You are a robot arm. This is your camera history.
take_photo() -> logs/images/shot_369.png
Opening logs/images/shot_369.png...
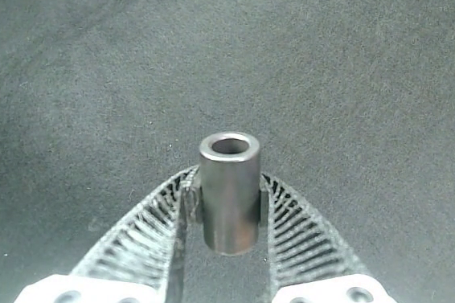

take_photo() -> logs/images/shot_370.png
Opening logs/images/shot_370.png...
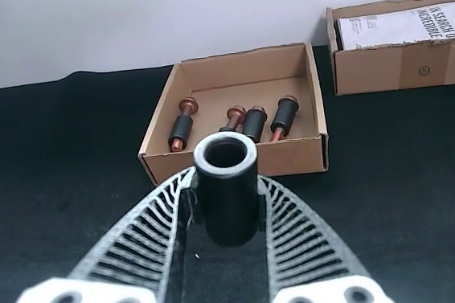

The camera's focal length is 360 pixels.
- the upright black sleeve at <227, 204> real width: 20 mm
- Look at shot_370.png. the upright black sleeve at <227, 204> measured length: 41 mm
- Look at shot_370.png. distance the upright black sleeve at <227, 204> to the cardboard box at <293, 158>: 183 mm
